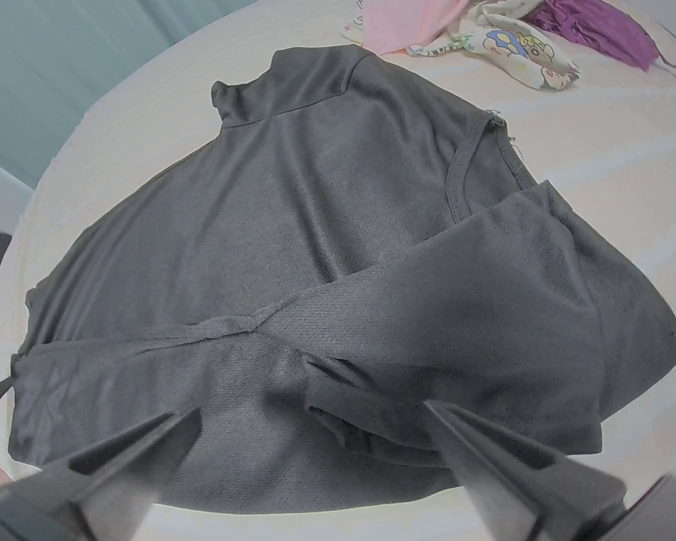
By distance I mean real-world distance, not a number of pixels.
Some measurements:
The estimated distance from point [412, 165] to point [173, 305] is 8 inches.
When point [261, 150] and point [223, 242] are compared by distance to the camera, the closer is point [223, 242].
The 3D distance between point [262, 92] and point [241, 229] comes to 8 inches.
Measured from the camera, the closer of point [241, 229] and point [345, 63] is point [241, 229].
